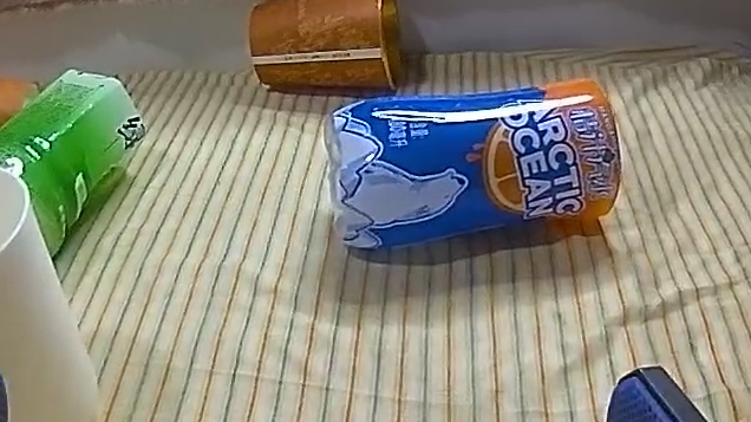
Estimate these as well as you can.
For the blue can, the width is 60mm.
